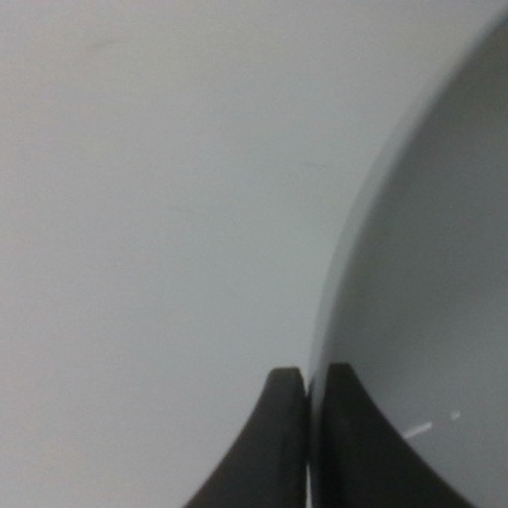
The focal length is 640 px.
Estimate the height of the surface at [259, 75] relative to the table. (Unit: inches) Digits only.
0.0

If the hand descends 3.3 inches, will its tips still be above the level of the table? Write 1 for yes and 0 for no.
1

